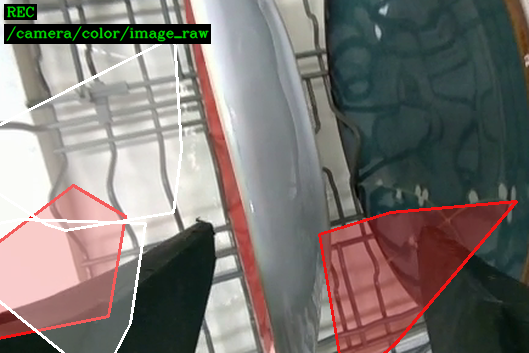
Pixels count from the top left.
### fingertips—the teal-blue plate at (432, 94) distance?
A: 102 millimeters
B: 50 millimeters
A

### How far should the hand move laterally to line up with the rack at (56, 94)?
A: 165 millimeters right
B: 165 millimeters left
B

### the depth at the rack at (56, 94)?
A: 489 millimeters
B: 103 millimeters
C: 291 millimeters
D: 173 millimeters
C

